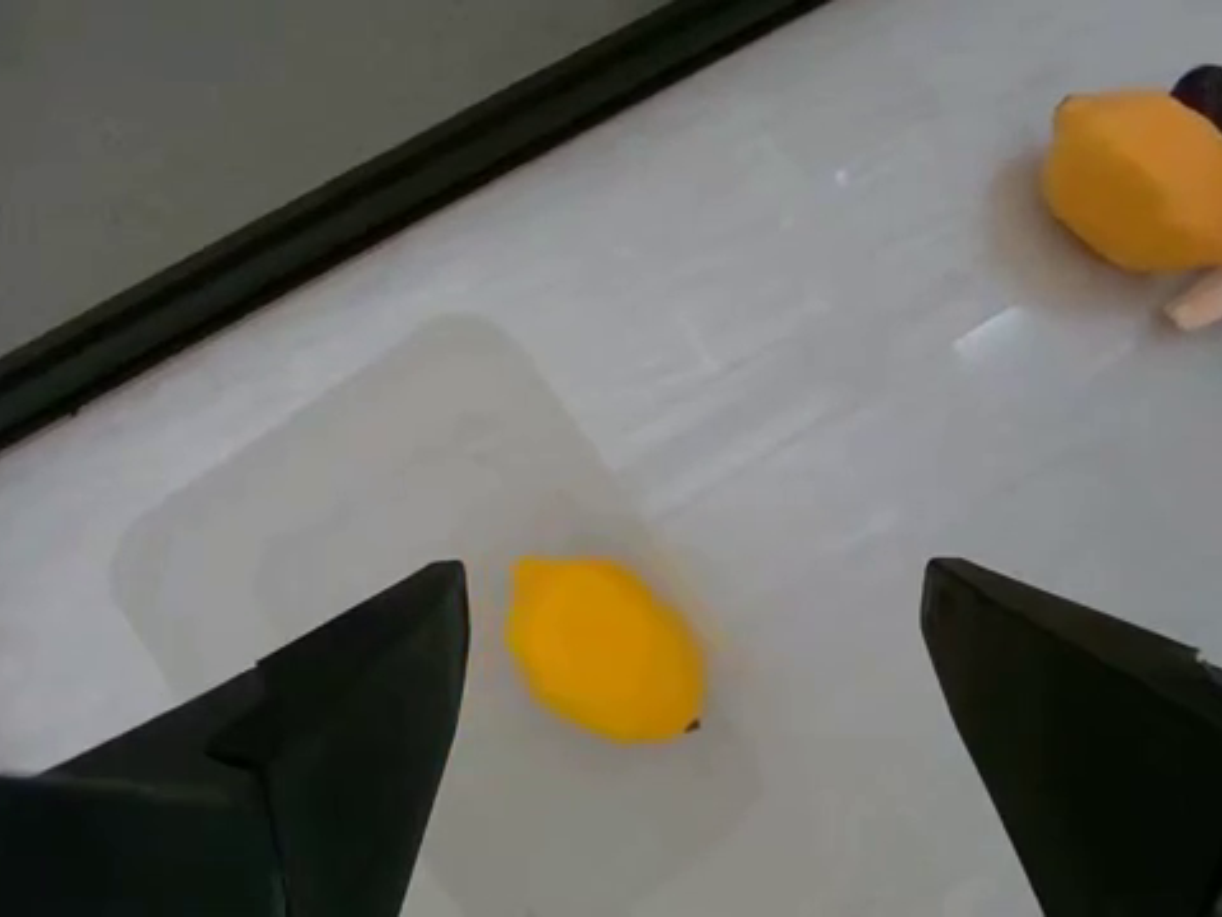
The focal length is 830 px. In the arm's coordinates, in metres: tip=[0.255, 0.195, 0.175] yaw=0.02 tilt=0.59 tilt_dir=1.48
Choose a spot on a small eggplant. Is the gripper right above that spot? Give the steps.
Small eggplant: at (1202, 90)
Going straight down, the gripper lands at: (621, 641)
Offset right in the image ≈ 0.223 m
Offset up in the image ≈ 0.204 m
Image right, in the arm's axes = (cos(yaw), sin(yaw)) = (cos(0.02), sin(0.02)) = (1.000, 0.020)
Image up, in the arm's axes = (-sin(yaw), cos(yaw)) = (-0.020, 1.000)
Move = offset right × image right + offset up × image up = 0.223 × (1.000, 0.020) + 0.204 × (-0.020, 1.000) = (0.219, 0.208) m
New position = tip + move = (0.255, 0.195) + (0.219, 0.208) = (0.474, 0.403) m
Distance to move = √(0.219² + 0.208²) = 0.302 m
Lined up (within 0.02 m)? 0.302 ≥ 0.02, so no
